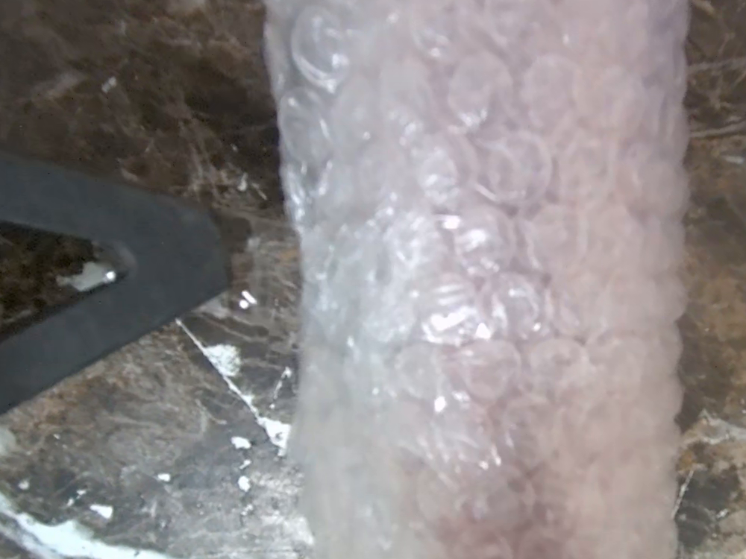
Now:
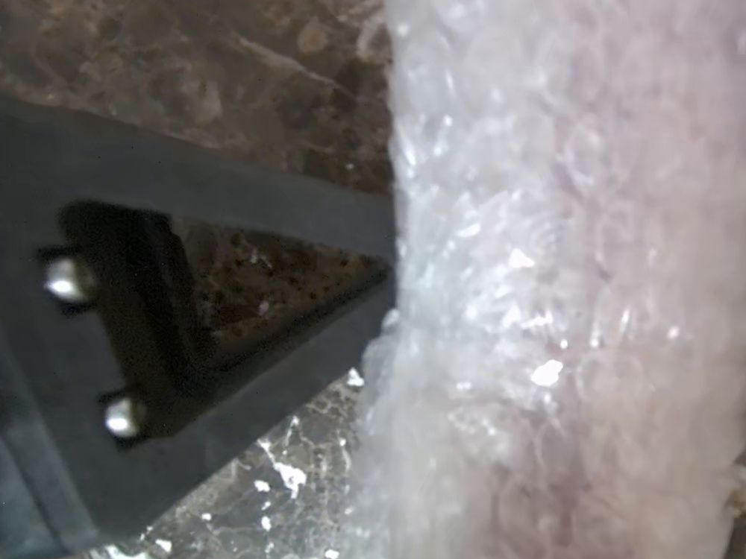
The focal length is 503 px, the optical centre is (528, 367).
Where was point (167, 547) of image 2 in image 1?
[107, 513]
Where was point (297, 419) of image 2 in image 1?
[290, 371]
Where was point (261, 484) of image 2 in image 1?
[240, 441]
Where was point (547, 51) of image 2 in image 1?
moved
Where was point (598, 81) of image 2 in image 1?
moved
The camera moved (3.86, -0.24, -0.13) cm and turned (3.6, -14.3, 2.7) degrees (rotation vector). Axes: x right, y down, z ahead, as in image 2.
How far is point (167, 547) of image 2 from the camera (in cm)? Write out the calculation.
In image 1: (107, 513)
Lens distortion: small, but non-square pixels can throw off triangulation
Estimated depth ~ 15.8 cm
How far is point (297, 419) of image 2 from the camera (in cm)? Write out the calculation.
In image 1: (290, 371)
Lens distortion: small
With the camera's turn undone = (290, 371) rotated by (-3.6, 14.3, -2.7) degrees = (431, 409)
Disparity in x = 431 - 297 = 134 px
Pixels from centre = 431 - 528 = -97 px
Depth = (focal length * move right - pixels from centre * move ahead) / disparity = (503 * 3.86 - (-97) * (-0.13)) / 134 = (1941.58 - 12.61) / 134 = 1928.97 / 134 = 14.4 cm
